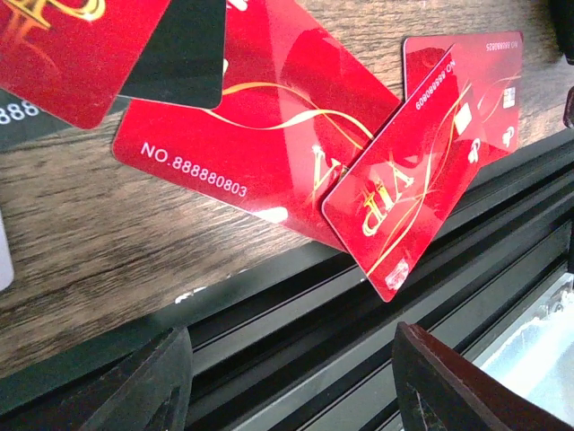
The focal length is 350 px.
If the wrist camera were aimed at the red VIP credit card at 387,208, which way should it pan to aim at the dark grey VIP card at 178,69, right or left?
left
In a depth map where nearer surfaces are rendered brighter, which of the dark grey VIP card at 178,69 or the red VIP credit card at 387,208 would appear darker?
the red VIP credit card
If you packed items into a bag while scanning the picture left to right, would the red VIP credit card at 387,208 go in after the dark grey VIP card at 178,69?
yes
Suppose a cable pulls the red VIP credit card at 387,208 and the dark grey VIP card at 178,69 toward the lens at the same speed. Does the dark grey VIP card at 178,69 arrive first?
yes
